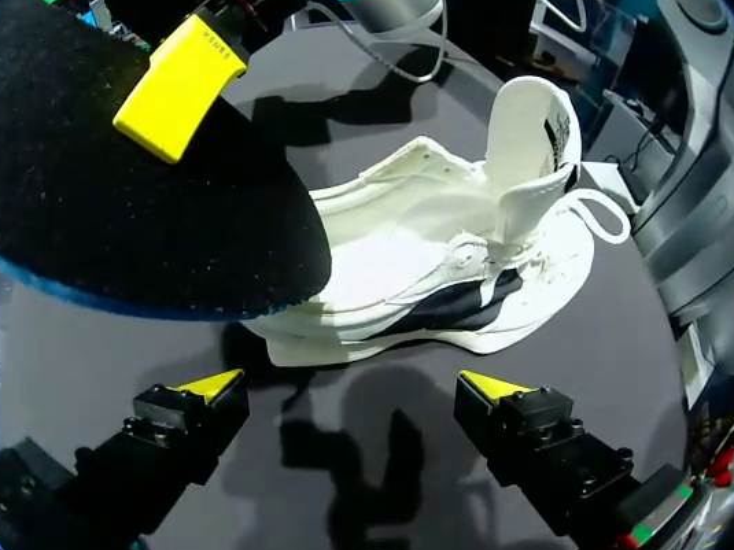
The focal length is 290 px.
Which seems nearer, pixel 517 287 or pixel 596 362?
pixel 517 287

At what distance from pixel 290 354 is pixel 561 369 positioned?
0.719ft

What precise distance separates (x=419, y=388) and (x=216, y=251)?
173 millimetres

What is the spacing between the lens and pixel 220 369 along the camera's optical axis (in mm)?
194

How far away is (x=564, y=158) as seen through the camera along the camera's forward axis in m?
0.076

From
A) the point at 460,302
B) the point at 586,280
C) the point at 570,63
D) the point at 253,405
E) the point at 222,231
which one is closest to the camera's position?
the point at 222,231

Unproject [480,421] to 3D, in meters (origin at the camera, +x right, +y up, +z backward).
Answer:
(0.038, -0.050, -0.084)

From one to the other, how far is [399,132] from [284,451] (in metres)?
0.353

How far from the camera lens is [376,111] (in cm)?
35.2

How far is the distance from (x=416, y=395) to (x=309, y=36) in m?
0.808

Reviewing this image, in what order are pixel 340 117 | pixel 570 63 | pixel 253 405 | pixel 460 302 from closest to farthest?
1. pixel 460 302
2. pixel 253 405
3. pixel 340 117
4. pixel 570 63

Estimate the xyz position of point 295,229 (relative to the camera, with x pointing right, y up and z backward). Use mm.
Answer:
(-25, 16, -99)

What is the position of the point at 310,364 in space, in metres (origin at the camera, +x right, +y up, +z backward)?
(-0.039, -0.063, -0.195)

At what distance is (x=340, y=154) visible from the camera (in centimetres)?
30.5

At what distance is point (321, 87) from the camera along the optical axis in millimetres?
388

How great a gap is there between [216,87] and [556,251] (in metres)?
0.211

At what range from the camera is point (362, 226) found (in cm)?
17.8

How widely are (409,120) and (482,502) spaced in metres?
0.419

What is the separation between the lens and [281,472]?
0.161 m

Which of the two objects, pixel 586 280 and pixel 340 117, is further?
pixel 340 117

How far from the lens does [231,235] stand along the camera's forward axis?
0.068 metres

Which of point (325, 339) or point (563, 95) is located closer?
point (563, 95)

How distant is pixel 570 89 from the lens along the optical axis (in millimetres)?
2193
